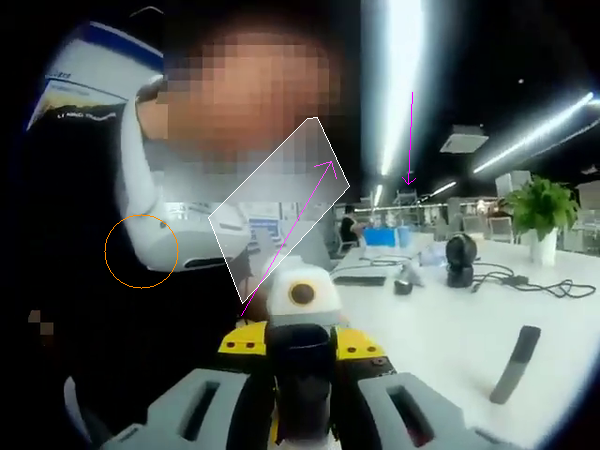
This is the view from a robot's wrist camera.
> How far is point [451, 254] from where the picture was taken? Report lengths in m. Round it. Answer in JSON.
{"answer_m": 0.4}
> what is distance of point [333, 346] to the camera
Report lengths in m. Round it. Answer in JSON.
{"answer_m": 0.1}
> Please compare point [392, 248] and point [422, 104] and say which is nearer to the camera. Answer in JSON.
{"answer": "point [392, 248]"}
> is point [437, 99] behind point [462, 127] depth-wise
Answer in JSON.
{"answer": false}
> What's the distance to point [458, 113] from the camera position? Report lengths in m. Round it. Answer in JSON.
{"answer_m": 2.2}
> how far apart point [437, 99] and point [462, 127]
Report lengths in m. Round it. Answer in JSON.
{"answer_m": 1.0}
